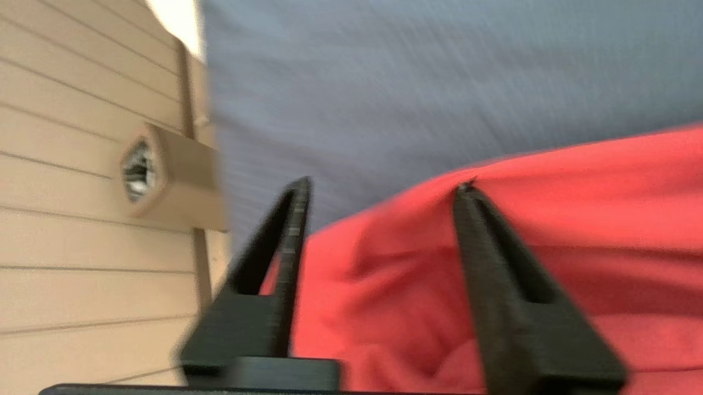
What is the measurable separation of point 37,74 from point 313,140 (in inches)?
36.68

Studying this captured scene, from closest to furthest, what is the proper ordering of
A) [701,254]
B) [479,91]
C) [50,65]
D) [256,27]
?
1. [701,254]
2. [479,91]
3. [256,27]
4. [50,65]

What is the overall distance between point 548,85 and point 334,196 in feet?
0.35

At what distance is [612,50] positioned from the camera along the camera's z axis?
0.457ft

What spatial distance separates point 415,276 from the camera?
0.15m

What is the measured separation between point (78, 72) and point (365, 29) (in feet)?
3.20

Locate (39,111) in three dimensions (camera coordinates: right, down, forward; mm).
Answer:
(-665, -200, 764)

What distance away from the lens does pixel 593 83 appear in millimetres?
140

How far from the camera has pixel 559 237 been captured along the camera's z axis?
127 millimetres

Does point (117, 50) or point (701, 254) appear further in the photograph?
point (117, 50)

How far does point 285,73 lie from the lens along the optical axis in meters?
0.21

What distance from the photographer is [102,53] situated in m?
0.94

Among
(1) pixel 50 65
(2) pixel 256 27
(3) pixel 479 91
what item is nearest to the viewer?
(3) pixel 479 91

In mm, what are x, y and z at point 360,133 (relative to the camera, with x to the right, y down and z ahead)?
(5, -36, 183)

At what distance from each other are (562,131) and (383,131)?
0.08 m

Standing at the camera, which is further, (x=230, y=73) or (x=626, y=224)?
(x=230, y=73)

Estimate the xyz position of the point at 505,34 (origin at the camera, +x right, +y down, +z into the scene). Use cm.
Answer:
(7.0, -7.7, 16.0)

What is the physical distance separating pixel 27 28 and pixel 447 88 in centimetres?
106.5

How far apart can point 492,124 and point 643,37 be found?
6.2cm

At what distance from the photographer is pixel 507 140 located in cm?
15.0

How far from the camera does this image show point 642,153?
116 millimetres

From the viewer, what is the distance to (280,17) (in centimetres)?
22.8
